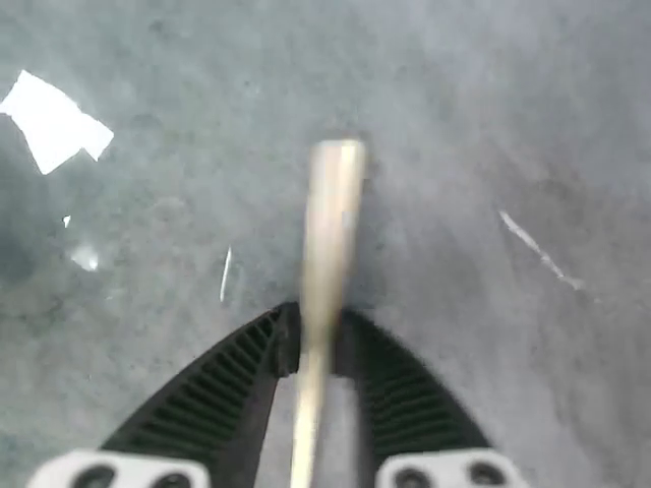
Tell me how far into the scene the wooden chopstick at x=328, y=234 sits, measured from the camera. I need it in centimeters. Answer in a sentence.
From the viewpoint of this photo, the wooden chopstick at x=328, y=234 is 11.2 cm away.
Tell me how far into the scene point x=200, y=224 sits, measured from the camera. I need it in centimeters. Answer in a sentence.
From the viewpoint of this photo, point x=200, y=224 is 11.2 cm away.
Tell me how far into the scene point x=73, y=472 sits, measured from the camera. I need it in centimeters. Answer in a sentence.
From the viewpoint of this photo, point x=73, y=472 is 6.9 cm away.
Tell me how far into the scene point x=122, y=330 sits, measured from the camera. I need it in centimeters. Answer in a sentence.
From the viewpoint of this photo, point x=122, y=330 is 12.2 cm away.
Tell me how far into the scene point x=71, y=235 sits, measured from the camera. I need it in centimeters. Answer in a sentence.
From the viewpoint of this photo, point x=71, y=235 is 11.3 cm away.
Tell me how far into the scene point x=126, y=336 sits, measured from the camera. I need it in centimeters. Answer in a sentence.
From the viewpoint of this photo, point x=126, y=336 is 12.2 cm away.
